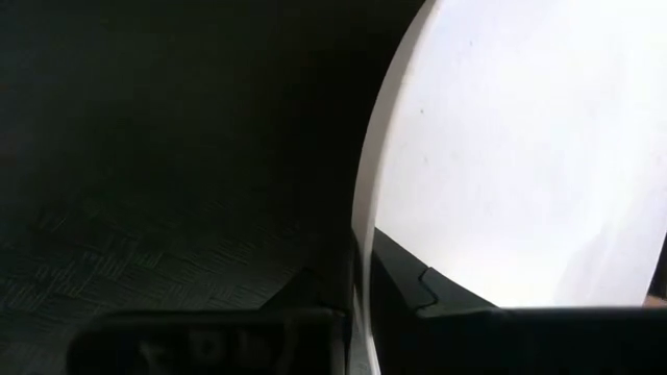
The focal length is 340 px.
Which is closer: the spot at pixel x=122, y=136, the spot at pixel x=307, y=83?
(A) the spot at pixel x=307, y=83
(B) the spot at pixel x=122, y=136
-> (B)
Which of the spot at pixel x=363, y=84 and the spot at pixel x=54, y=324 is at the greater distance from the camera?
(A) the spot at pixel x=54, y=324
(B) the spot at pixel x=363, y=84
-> (B)
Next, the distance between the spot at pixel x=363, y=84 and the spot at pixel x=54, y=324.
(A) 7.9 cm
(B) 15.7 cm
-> (B)
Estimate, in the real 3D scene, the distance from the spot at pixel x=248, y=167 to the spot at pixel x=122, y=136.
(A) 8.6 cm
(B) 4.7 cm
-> (B)
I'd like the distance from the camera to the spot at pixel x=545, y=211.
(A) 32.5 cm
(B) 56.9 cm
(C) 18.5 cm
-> (C)
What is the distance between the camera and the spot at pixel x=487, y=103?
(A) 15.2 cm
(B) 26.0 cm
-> (A)
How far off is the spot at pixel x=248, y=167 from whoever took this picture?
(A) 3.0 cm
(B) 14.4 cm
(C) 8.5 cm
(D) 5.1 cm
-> (B)
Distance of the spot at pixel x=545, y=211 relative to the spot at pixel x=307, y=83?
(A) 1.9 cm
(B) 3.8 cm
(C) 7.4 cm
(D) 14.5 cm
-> (D)
